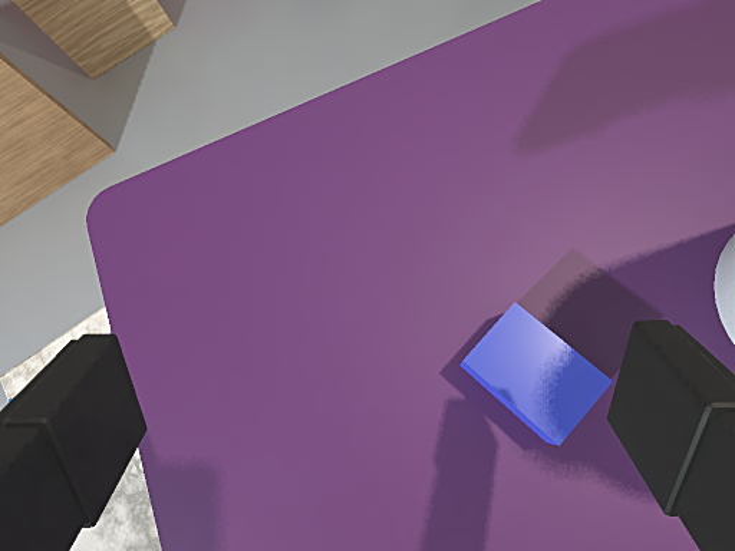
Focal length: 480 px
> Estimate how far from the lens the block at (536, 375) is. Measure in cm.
15.0 cm
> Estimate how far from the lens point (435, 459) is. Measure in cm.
16.3 cm
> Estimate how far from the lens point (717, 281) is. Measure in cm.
16.5 cm
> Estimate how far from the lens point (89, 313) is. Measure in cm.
123.8 cm
